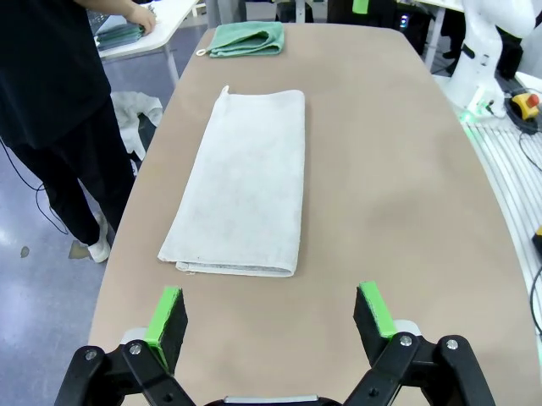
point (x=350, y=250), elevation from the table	0.0 cm.
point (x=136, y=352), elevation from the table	24.9 cm.
